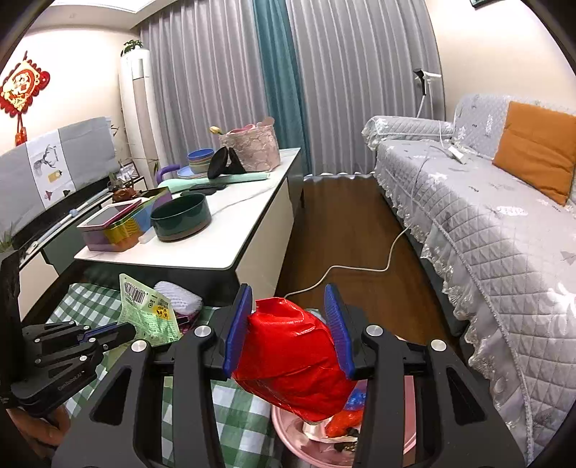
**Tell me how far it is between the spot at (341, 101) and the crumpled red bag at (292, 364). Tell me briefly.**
Somewhere around 83.4 inches.

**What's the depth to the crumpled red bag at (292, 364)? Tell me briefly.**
I'd estimate 3.7 inches.

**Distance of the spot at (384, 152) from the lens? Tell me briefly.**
It's roughly 46.9 inches from the lens.

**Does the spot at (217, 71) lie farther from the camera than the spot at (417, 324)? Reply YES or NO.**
YES

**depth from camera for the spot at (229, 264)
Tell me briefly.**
Its depth is about 13.4 inches.

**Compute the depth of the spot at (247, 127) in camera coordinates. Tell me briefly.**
32.1 inches.

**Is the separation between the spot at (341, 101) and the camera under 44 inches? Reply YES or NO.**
NO

